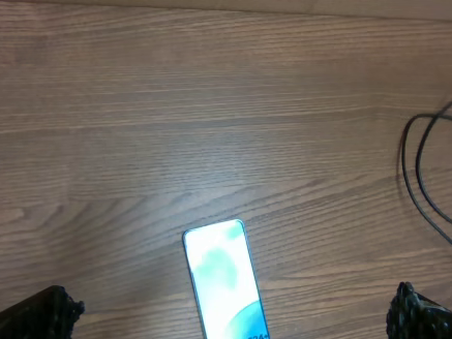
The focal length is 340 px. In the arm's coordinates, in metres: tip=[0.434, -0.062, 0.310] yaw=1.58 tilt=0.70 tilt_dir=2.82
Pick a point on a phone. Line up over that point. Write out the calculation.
Phone: pixel (233, 320)
Where the gripper would land: (162, 267)
Error right in the picture ≈ 0.084 m
Error up in the picture ≈ -0.062 m
Picture right, in the arm's axes = (cos(yaw), sin(yaw)) = (cos(1.58), sin(1.58)) = (-0.009, 1.000)
Picture up, in the arm's axes = (-sin(yaw), cos(yaw)) = (-1.000, -0.009)
Move = error right × picture right + error up × picture up = 0.084 × (-0.009, 1.000) + (-0.062) × (-1.000, -0.009) = (0.061, 0.085) m
Target = tip + move = (0.434, -0.062) + (0.061, 0.085) = (0.495, 0.023) m
Distance to move = √(0.061² + 0.085²) = 0.105 m
Already lined up (within 0.02 m)? 0.105 ≥ 0.02, so no
